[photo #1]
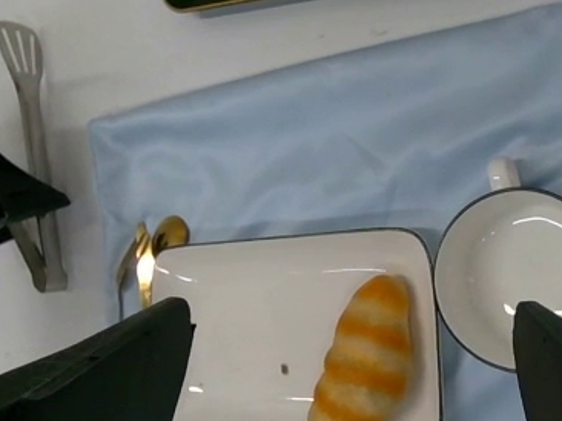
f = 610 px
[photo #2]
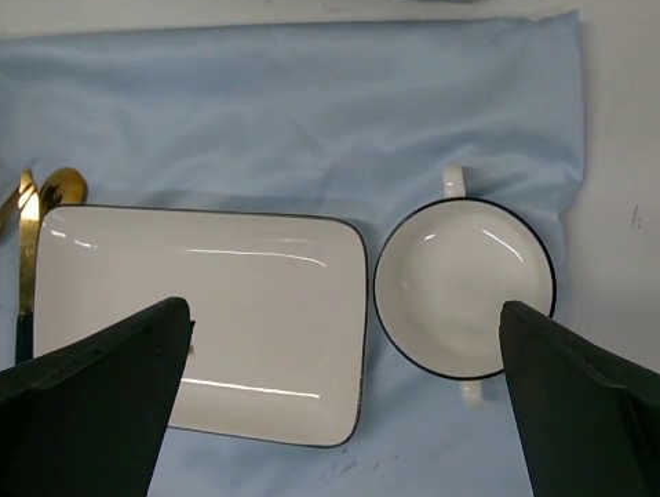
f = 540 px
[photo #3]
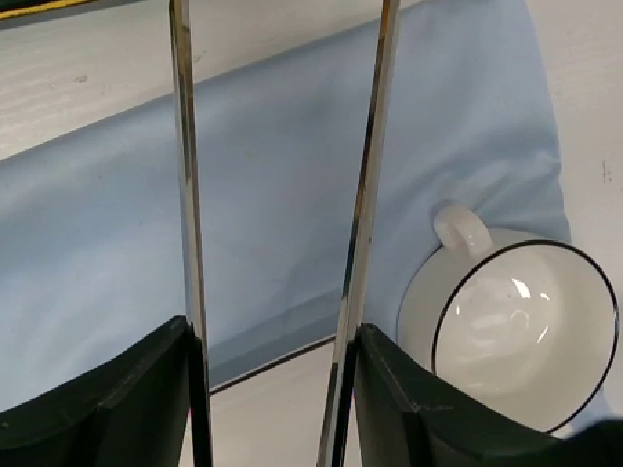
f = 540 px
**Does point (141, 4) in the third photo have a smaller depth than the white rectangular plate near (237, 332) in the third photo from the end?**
yes

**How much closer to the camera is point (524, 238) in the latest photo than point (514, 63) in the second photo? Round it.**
6cm

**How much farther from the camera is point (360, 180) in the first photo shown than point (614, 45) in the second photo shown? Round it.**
11cm

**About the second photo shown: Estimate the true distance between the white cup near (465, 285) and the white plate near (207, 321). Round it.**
19cm

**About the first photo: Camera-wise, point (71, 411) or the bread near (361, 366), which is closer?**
point (71, 411)

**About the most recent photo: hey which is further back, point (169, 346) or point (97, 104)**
point (97, 104)

